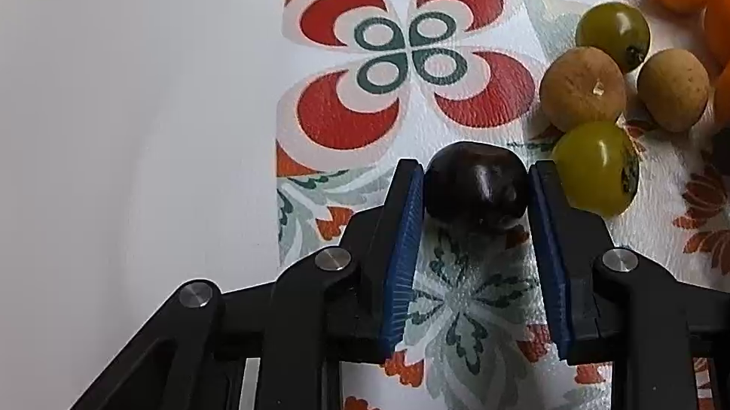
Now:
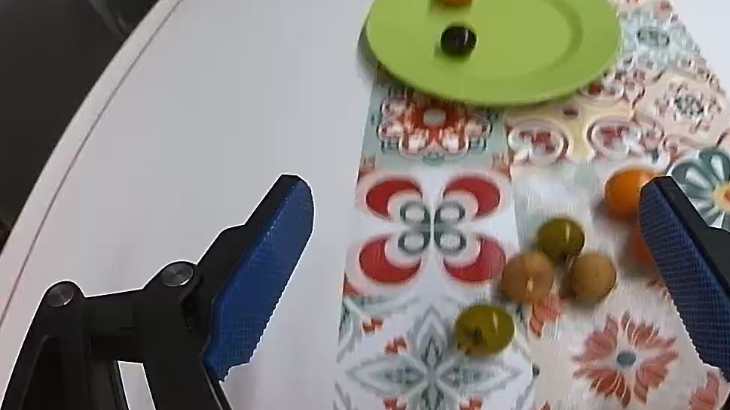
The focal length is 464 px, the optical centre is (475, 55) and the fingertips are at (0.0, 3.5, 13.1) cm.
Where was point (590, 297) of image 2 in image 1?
[682, 118]
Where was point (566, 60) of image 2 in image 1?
out of view
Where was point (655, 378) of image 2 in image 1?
out of view
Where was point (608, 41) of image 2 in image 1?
out of view
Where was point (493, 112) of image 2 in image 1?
out of view
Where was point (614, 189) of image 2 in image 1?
out of view
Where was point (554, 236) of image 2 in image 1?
[605, 27]
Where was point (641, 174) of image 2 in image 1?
out of view
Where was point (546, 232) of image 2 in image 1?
[591, 23]
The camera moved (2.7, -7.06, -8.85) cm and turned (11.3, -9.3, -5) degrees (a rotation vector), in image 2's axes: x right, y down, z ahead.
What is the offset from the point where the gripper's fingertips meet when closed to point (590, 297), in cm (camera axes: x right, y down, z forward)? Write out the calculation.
In image 1: (682, 118)
Lens distortion: significant, but it mostly cancels in the depth
Corrected for the turn = (682, 118) rotated by (-11.3, 9.3, 5) degrees = (784, 251)
Shift in x = 784 - 590 = 194 px
Pixels from centre = 784 - 475 = 309 px
Depth = (focal length * move right - pixels from centre * move ahead) / shift = (464 * 2.7 - 309 * (-8.85)) / 194 = (1252.8 - (-2734.65)) / 194 = 3987.45 / 194 = 20.6 cm
Right of the camera: about 5.8 cm
Down from the camera: about 12.2 cm
From the fingertips = (right, down, depth) - fingertips = (5.8, 12.2, 20.6) - (0.0, 3.5, 13.1) = (5.8, 8.7, 7.5) cm
Between the fingers? no
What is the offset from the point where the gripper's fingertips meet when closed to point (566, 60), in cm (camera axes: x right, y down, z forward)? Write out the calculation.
In image 1: out of view, so can't triangulate
Depth: about 36.2 cm
Right of the camera: about 7.3 cm
Down from the camera: about 0.4 cm
From the fingertips = (right, down, depth) - fingertips = (7.3, 0.4, 36.2) - (0.0, 3.5, 13.1) = (7.3, -3.1, 23.1) cm
Between the fingers? no
